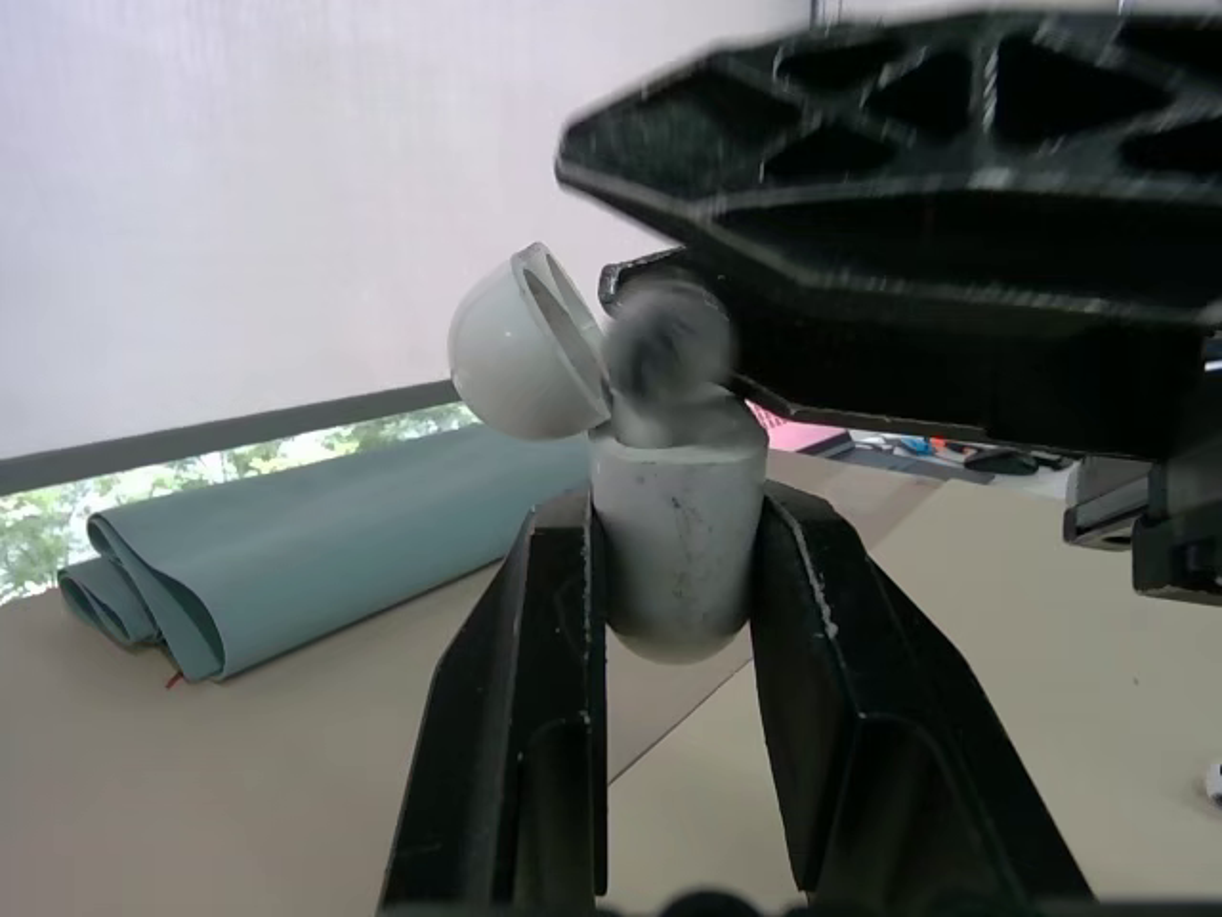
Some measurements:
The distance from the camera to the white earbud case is 80 mm.
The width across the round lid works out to 17 mm.
